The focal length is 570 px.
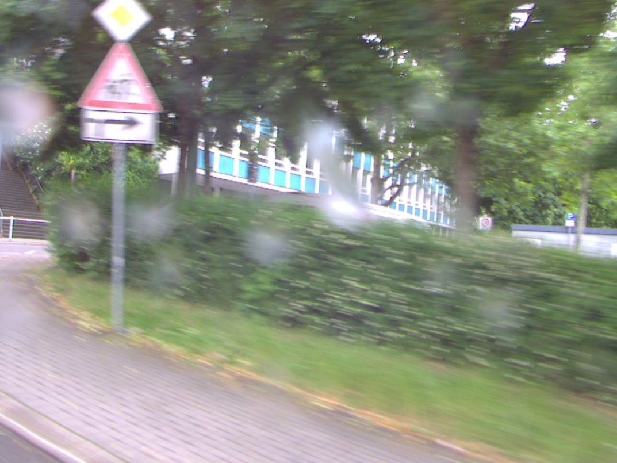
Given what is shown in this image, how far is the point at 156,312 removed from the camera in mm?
7244

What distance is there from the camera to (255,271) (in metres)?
7.20

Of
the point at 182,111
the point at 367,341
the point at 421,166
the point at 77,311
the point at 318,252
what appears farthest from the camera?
the point at 421,166

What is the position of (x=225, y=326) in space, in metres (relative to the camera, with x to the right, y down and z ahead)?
(-0.98, 1.08, 6.66)

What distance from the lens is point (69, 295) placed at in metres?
8.30

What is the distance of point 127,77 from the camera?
639cm

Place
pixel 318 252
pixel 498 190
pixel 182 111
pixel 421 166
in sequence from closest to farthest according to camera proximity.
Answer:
pixel 318 252 → pixel 182 111 → pixel 421 166 → pixel 498 190

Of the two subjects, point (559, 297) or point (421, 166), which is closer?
point (559, 297)

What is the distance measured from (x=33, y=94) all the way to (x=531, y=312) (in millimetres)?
6239

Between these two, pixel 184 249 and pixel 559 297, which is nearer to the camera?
pixel 559 297

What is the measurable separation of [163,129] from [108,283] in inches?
166

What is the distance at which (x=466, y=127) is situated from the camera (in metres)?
6.86

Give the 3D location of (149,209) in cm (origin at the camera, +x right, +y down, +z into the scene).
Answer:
(-236, -32, 838)

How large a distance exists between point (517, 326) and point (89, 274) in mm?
6864

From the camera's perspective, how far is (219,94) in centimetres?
735

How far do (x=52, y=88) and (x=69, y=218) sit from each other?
9.11 feet

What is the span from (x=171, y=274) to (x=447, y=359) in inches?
166

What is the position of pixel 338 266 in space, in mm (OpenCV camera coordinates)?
(342, 389, 6565)

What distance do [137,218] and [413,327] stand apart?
4557 millimetres

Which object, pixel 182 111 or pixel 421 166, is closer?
pixel 182 111

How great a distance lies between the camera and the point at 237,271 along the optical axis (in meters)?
7.37

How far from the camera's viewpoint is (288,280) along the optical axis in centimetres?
694

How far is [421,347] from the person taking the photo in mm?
6098
